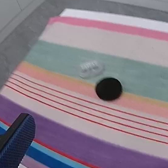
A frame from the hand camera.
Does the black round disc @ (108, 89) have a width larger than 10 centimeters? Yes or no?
no
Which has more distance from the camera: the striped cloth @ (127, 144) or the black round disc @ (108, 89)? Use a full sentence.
Of the black round disc @ (108, 89) and the striped cloth @ (127, 144), the one farther from the camera is the black round disc.
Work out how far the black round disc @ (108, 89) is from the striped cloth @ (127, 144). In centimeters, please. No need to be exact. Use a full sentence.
Between the black round disc @ (108, 89) and the striped cloth @ (127, 144), the distance is 12 centimeters.
